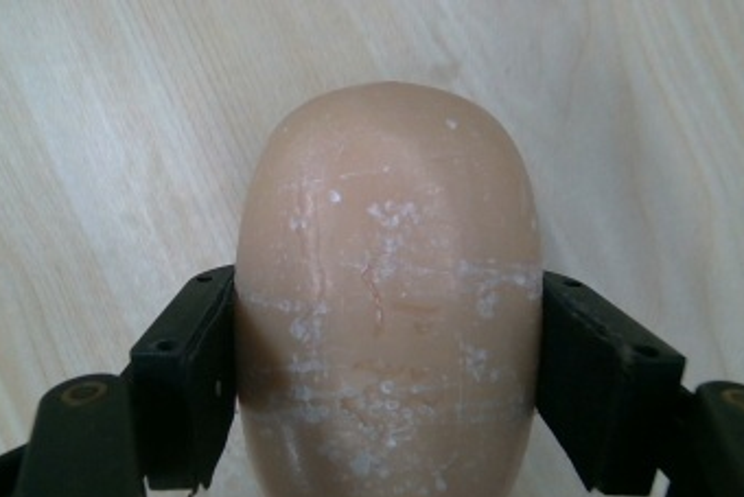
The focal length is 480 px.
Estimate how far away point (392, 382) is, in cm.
7.1
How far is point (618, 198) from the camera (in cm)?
12.8
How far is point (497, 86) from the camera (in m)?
0.128
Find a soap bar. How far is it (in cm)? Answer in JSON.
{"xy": [388, 268], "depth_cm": 7.0}
